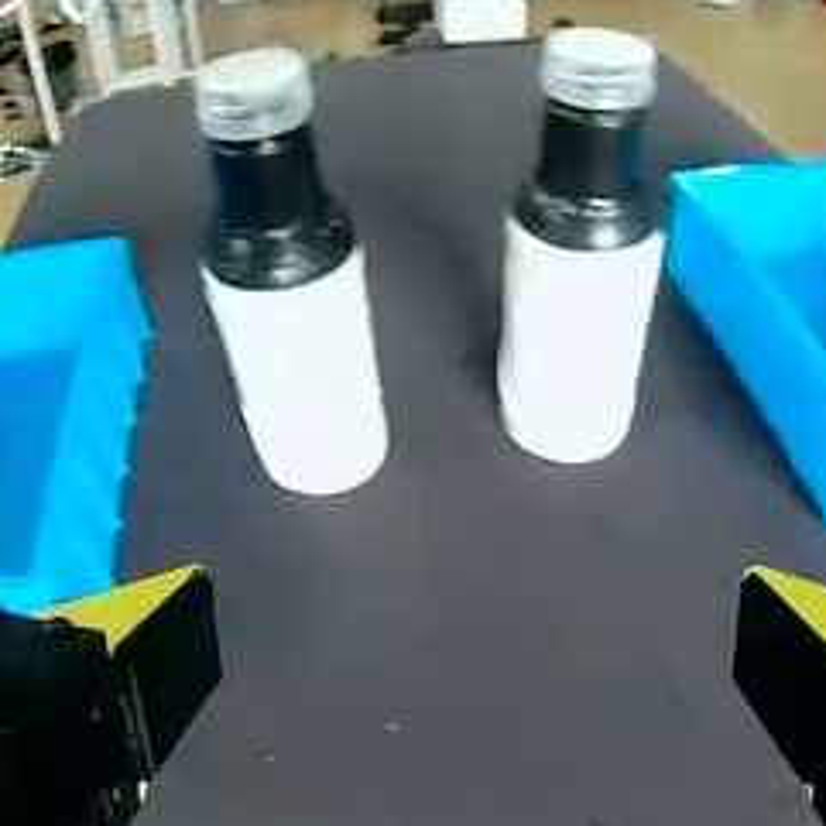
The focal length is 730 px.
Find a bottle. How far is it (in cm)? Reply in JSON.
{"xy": [286, 262], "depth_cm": 24.8}
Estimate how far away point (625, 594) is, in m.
0.298
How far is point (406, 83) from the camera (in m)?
0.702
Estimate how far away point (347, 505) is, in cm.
32.8
